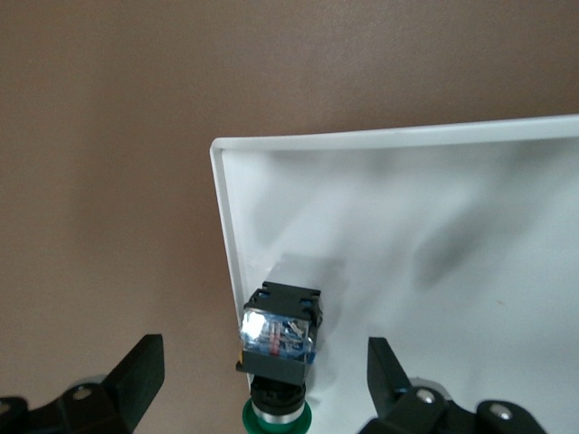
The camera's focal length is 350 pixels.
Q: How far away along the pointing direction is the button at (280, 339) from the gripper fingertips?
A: approximately 0.3 in
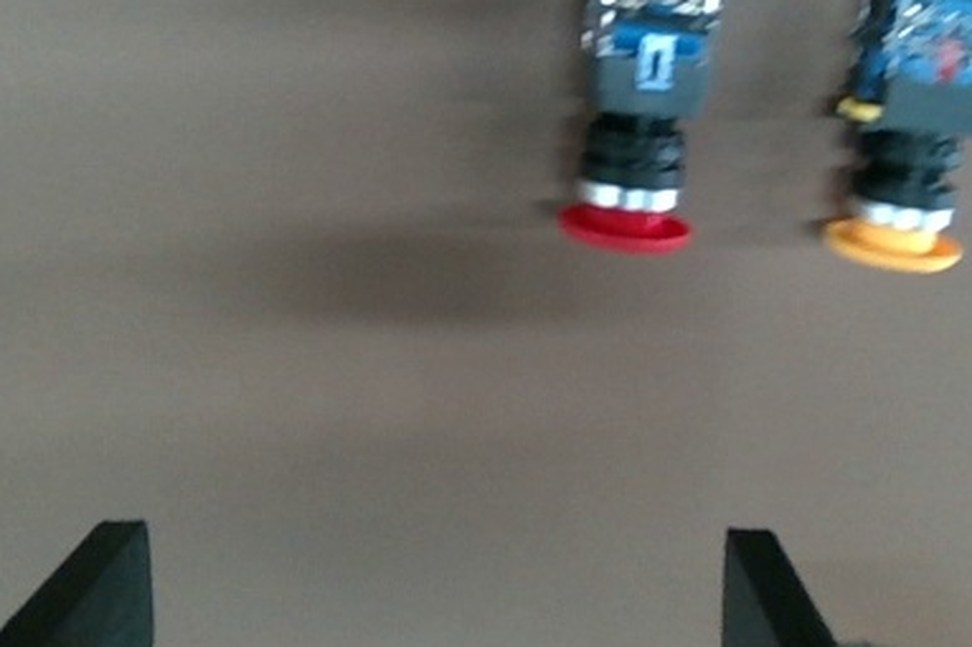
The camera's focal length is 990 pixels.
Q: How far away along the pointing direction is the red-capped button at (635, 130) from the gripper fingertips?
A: approximately 4.5 in
